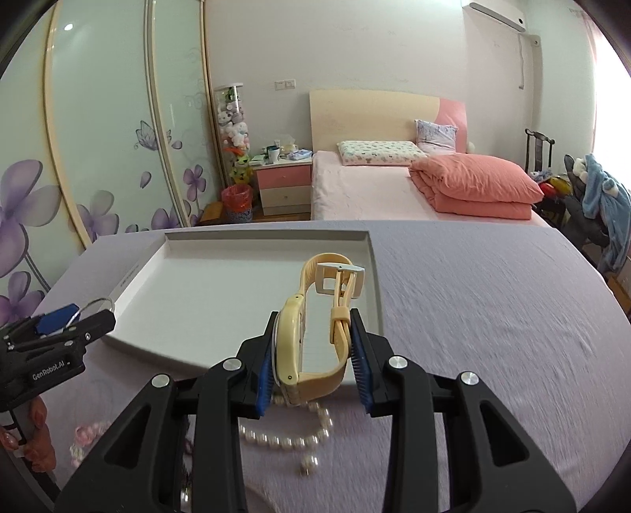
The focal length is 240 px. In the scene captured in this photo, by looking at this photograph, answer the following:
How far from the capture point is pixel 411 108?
173.4 cm

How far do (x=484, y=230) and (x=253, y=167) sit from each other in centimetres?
177.0

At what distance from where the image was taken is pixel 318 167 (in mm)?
1669

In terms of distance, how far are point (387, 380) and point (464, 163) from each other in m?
1.296

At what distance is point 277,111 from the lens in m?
1.842

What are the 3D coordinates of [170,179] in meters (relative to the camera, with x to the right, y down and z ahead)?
(-0.930, -0.496, 1.318)

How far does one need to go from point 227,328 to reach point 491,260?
0.372 metres

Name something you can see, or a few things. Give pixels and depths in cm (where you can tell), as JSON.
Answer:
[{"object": "cream-yellow wristwatch", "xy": [292, 355], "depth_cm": 9.3}, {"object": "pearl strand", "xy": [284, 442]}]

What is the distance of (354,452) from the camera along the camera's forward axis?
134 mm

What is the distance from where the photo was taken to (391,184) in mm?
1362

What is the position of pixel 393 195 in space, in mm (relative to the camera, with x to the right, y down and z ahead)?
(421, -321, 1224)

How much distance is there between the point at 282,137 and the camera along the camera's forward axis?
197.6 centimetres

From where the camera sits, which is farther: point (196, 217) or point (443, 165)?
point (196, 217)

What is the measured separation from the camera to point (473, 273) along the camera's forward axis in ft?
0.920

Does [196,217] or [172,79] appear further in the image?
[196,217]

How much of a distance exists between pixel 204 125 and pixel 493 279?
7.120 feet

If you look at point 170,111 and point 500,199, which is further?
point 170,111

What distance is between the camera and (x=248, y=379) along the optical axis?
0.070 metres
